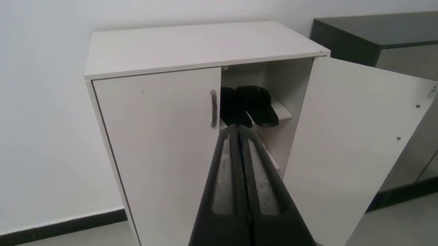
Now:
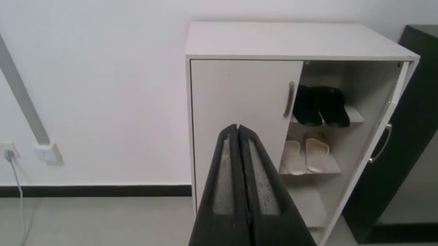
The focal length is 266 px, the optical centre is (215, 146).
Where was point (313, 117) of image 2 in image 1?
[243, 120]
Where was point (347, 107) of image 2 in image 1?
[274, 105]
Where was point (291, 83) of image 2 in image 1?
[212, 91]
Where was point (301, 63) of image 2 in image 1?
[219, 69]
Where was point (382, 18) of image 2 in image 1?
[292, 13]
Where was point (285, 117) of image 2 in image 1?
[214, 126]
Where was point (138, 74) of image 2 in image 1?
[41, 98]
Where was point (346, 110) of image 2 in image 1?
[273, 108]
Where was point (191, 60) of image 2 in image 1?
[93, 80]
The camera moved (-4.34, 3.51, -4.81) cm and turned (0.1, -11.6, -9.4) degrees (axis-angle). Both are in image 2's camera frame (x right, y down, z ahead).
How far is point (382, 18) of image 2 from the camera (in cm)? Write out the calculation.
In image 1: (292, 13)
Lens distortion: small
Corrected for the turn = (292, 13) rotated by (-0.1, 11.6, 9.4) degrees = (378, 21)
Disparity in x = 378 - 382 = -4 px, too small to triangulate
Depth by eye ≈ 73.6 cm
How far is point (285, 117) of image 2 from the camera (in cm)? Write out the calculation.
In image 1: (214, 126)
Lens distortion: small
Corrected for the turn = (214, 126) rotated by (-0.1, 11.6, 9.4) degrees = (272, 131)
Disparity in y = 131 - 117 = 14 px
Pixels from centre = 131 - 146 = -15 px
Depth = (focal length * move down - pixels from centre * move ahead) / disparity = (266 * 3.51 - (-15) * (-4.81)) / 14 = (933.66 - 72.15) / 14 = 861.51 / 14 = 61.5 cm
